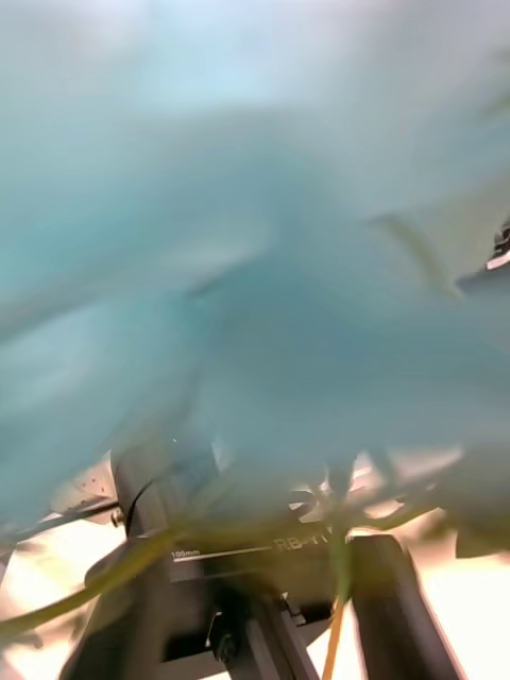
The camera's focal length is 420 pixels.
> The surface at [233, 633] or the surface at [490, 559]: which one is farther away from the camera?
The surface at [490, 559]
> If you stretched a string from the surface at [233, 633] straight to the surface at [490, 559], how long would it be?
About 43.1 centimeters
